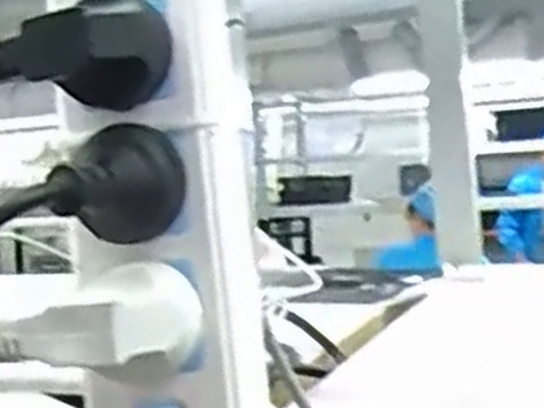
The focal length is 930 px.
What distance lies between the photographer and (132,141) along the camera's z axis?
289 millimetres

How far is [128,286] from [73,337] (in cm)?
2.2

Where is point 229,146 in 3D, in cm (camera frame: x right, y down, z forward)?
(-1.4, -1.8, 29.8)

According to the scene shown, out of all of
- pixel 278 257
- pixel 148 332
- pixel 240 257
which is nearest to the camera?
pixel 148 332

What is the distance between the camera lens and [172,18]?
0.287 m

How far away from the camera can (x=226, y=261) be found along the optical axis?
29.2 centimetres

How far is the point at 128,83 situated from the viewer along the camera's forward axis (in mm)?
279

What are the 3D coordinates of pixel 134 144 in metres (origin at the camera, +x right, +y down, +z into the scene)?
(-0.043, -0.019, 0.289)

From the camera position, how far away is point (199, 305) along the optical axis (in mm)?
284

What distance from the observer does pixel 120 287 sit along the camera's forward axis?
0.903ft

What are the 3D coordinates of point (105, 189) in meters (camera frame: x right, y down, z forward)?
(-0.047, -0.004, 0.260)

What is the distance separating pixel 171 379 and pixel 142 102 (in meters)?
0.086

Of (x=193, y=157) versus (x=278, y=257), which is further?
(x=278, y=257)

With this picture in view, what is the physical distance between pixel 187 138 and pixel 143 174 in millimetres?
20

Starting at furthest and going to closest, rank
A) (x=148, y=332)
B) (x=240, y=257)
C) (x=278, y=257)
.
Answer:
(x=278, y=257), (x=240, y=257), (x=148, y=332)

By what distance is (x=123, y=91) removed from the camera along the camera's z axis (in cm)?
28.0

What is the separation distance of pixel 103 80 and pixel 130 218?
0.042 m

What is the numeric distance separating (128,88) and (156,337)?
0.248ft

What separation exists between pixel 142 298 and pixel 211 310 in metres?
0.025

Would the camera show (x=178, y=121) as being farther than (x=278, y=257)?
No

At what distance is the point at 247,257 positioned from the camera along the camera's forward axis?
1.009 feet

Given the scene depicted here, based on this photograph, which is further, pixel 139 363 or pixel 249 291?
pixel 249 291

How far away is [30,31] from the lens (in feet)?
0.881
